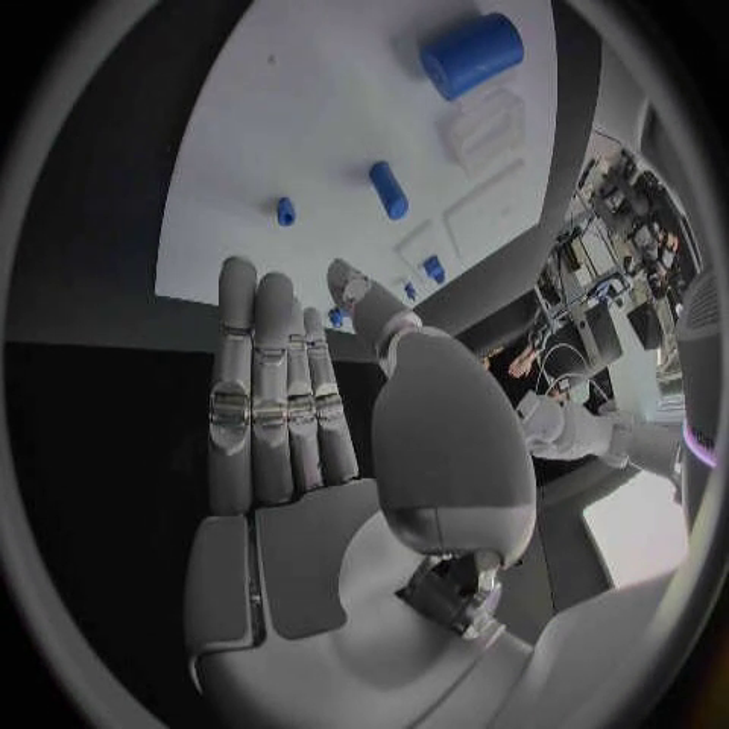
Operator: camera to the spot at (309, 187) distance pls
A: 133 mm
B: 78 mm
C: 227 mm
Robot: A
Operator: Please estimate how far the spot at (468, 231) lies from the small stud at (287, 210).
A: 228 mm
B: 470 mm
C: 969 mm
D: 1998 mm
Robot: A
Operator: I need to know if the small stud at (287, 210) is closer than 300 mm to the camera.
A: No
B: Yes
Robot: B
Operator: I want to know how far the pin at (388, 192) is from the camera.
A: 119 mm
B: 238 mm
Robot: A
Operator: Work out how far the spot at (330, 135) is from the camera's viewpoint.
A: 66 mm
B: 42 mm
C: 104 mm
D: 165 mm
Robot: C
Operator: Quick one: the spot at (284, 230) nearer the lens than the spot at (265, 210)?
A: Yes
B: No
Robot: B
